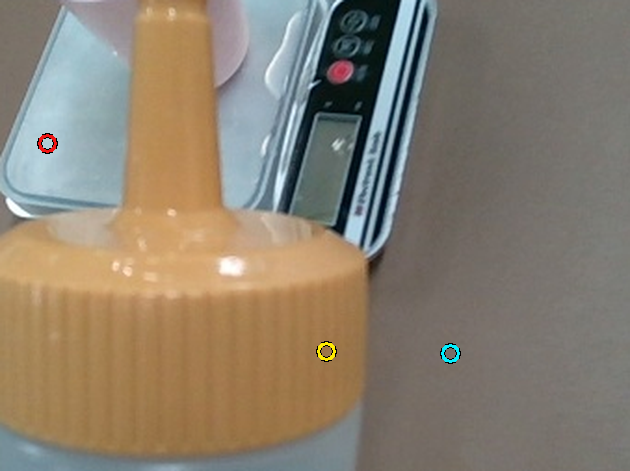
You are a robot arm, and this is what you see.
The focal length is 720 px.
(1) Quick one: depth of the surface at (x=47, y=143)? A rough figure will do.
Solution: Estimated at 14 inches.
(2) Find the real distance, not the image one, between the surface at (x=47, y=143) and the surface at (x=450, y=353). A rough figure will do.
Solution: Around 8 inches.
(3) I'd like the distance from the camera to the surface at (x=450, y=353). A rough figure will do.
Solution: It's roughly 12 inches from the lens.
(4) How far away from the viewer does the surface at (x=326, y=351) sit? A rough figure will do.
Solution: Close to 9 inches.
